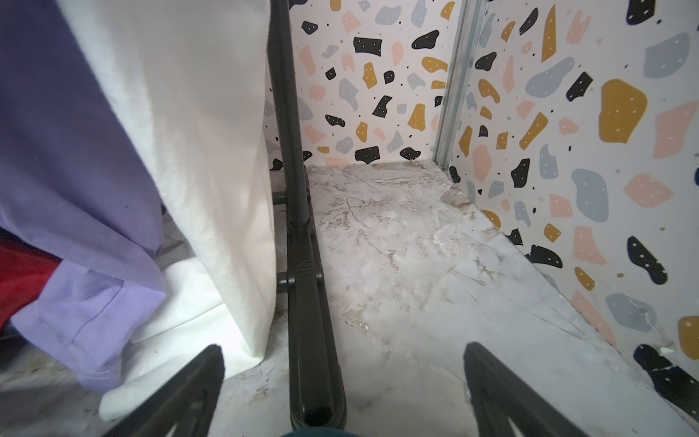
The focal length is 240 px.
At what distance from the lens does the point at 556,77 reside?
0.311 metres

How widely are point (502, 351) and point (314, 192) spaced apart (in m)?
0.327

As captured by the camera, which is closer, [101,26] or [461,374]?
[101,26]

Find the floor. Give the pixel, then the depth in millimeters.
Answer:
[415, 264], 298 millimeters

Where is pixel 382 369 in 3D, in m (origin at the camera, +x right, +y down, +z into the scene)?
(0.032, 0.119, 0.204)

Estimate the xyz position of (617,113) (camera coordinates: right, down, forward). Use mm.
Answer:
(282, -100, 251)

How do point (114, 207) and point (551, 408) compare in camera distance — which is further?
point (114, 207)

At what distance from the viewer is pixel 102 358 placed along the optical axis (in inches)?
7.06

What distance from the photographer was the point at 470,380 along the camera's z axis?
3.65 inches

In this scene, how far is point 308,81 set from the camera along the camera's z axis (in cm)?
46.2

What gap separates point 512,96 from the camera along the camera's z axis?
379mm

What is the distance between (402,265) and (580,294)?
0.722ft

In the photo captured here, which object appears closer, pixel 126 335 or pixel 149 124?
pixel 149 124

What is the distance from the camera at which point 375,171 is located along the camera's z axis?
1.621ft

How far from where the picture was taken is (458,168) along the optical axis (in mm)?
522

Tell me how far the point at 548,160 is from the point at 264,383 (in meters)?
0.413

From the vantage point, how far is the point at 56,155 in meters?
0.149

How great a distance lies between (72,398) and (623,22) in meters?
0.582
